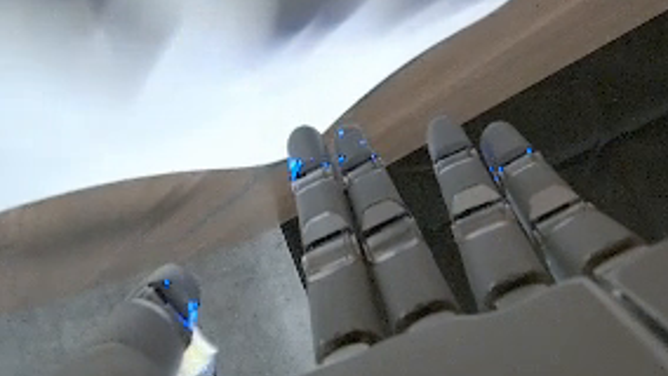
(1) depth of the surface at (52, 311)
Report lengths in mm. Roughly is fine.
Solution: 879 mm
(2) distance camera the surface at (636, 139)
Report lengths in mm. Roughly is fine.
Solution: 474 mm
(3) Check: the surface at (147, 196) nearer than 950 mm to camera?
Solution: Yes
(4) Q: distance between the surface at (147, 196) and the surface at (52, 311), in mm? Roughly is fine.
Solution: 578 mm
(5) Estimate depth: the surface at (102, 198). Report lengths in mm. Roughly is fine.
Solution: 385 mm
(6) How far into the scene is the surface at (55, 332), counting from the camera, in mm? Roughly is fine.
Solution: 871 mm
